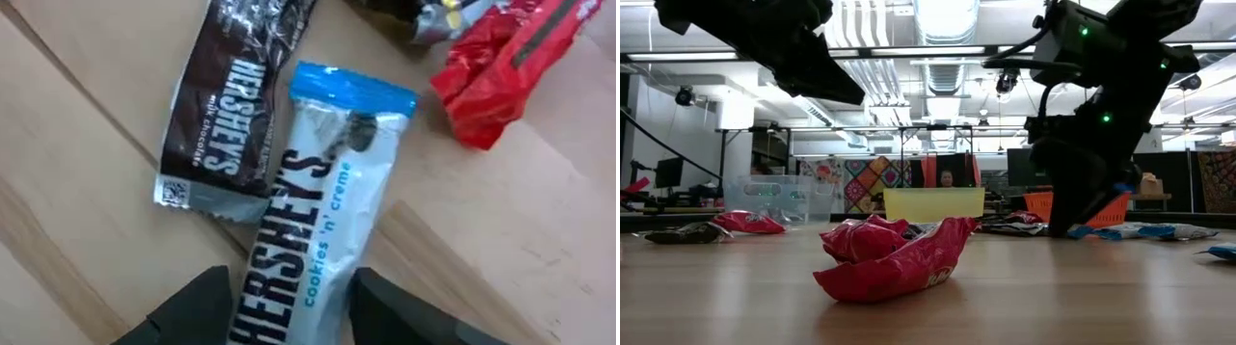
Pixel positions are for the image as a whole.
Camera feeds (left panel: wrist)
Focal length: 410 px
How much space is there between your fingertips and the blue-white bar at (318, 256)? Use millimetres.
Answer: 16 mm
